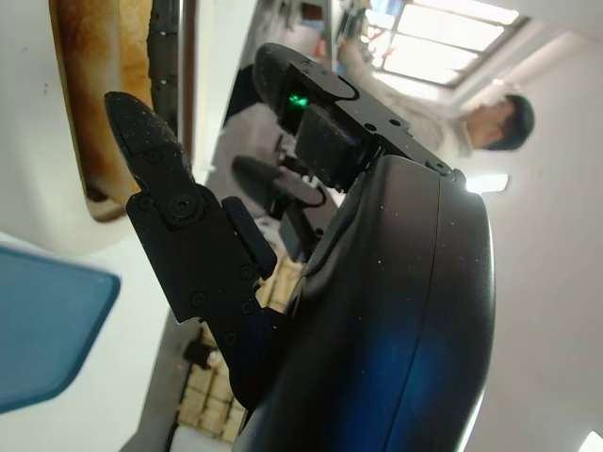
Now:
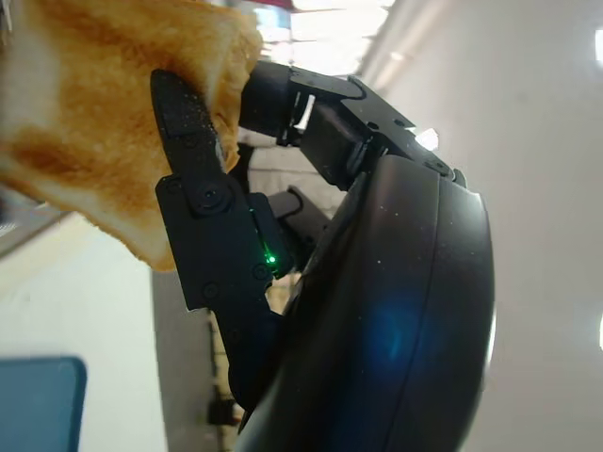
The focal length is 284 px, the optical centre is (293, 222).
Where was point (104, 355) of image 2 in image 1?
[136, 280]
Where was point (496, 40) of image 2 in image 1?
out of view
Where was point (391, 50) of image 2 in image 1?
[494, 75]
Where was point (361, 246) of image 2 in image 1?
on the gripper
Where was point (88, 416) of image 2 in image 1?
[108, 327]
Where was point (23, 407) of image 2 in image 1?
[64, 304]
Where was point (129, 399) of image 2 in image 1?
[143, 323]
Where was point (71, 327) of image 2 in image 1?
[120, 249]
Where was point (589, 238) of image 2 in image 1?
out of view
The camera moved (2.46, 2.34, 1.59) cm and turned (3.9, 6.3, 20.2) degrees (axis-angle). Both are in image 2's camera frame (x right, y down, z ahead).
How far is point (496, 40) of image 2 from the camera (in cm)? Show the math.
In image 1: out of view, so can't triangulate
Depth ≈ 191.7 cm
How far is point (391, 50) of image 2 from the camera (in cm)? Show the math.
In image 1: (494, 75)
Lens distortion: small
Without the rotation = (494, 75) rotated by (-3.9, -6.3, -20.2) degrees = (392, 57)
Shift in y = 57 − 50 = 7 px, too small to triangulate
Depth ≈ 268.9 cm
